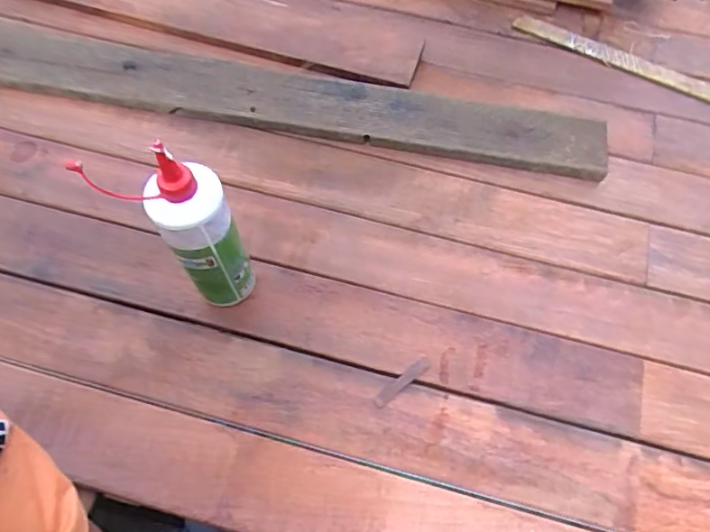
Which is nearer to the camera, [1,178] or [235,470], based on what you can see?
[235,470]

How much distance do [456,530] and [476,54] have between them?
64.6 centimetres

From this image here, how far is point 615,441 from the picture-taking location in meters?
0.556

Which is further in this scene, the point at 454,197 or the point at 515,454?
the point at 454,197

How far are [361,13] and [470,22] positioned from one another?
168mm

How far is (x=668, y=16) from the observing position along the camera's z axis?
81.5cm

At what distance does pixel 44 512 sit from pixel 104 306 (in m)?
0.339

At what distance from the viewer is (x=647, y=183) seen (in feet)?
2.296

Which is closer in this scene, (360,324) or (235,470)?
(235,470)

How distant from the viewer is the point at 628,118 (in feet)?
2.476

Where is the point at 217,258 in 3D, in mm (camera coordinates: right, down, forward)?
(-128, -7, 520)

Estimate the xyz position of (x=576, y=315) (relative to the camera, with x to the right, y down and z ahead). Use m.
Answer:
(0.253, 0.056, 0.617)

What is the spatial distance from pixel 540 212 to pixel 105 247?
52.9cm

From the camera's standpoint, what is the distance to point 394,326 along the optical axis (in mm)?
611

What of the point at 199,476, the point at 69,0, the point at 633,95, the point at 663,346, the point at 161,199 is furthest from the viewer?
the point at 69,0

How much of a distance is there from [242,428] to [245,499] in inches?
2.67

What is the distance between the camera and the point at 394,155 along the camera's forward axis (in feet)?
2.351

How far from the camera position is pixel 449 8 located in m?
0.855

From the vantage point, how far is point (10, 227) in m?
0.662

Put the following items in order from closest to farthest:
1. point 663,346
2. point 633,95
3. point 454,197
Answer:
point 663,346, point 454,197, point 633,95

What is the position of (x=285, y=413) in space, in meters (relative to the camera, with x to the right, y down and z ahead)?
(-0.071, 0.152, 0.569)

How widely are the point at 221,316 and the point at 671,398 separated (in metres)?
0.499

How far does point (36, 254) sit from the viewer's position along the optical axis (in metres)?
0.647
